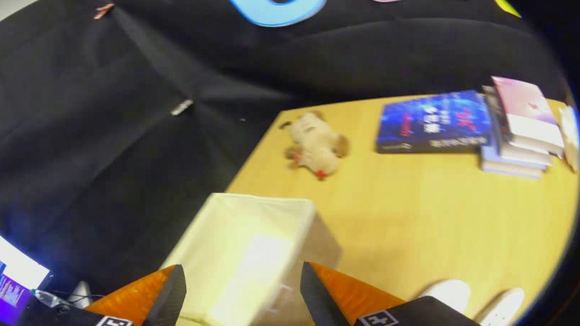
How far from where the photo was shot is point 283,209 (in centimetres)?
30.5

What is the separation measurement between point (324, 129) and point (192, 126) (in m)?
0.62

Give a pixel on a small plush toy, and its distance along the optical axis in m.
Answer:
(316, 144), 0.537 m

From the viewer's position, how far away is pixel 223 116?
3.212ft

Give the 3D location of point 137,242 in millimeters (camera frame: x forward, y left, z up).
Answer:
(699, 563, -349)

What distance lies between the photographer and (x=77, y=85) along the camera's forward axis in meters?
0.58

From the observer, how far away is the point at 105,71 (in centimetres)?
66.8

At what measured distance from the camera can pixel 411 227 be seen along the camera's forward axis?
0.34 meters

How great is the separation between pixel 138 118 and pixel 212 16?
0.54 meters

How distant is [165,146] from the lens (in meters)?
0.84

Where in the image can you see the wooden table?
(423, 221)

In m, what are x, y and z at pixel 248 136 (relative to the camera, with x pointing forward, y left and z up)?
(1.025, 0.183, 0.138)

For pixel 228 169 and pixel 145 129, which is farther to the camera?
pixel 228 169

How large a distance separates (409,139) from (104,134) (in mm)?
959

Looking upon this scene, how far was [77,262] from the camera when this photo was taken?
505mm

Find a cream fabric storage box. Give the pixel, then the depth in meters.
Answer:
(255, 264), 0.411 meters

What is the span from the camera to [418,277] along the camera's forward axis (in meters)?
0.27

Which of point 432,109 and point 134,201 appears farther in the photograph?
point 134,201

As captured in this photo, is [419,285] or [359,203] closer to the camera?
[419,285]

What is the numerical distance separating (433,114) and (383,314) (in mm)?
515
